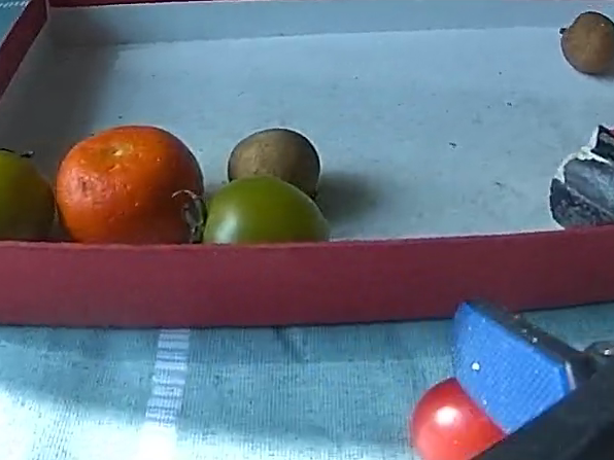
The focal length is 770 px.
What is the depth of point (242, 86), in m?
0.316
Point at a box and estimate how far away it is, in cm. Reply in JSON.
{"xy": [436, 96], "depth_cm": 29.9}
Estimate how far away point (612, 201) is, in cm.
19.6
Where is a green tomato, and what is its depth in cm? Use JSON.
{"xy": [1, 198], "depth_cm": 21.9}
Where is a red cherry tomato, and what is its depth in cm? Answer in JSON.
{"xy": [453, 430], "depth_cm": 14.7}
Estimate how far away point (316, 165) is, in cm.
23.7
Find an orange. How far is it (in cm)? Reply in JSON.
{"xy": [127, 183], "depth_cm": 21.5}
